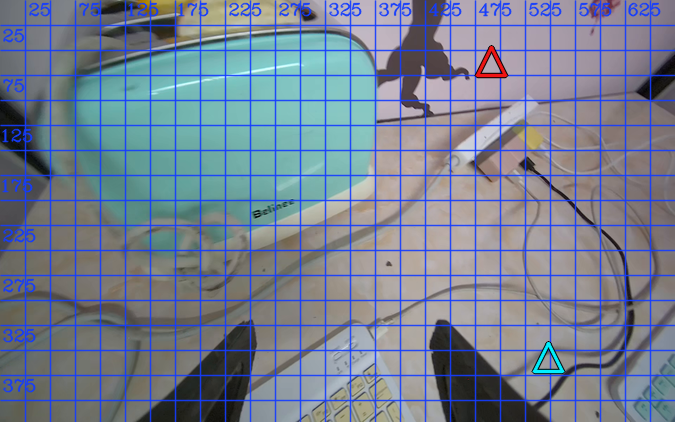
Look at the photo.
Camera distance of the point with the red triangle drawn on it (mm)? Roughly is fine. about 438 millimetres
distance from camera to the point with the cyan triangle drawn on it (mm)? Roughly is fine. about 226 millimetres
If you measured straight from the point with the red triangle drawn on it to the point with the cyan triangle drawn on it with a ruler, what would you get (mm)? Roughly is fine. about 447 millimetres
